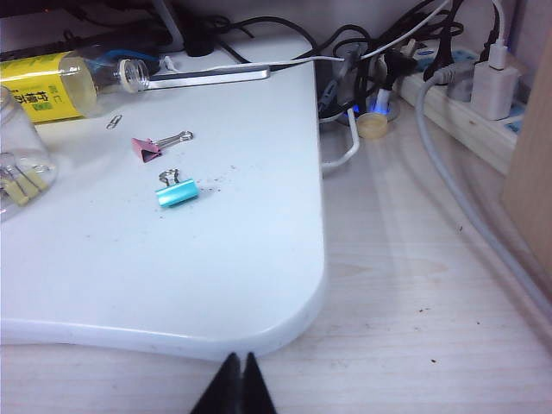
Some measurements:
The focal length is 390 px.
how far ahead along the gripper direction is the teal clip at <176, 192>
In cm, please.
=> 16.2
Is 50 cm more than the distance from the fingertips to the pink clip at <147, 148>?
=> yep
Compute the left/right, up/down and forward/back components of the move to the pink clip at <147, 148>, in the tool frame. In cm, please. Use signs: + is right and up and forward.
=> -10.4, -4.5, 23.2
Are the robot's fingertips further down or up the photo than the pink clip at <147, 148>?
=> down
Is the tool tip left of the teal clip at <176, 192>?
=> nope
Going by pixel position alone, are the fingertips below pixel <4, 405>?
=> nope
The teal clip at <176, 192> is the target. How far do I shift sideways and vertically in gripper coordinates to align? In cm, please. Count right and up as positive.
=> -6.4, -4.7
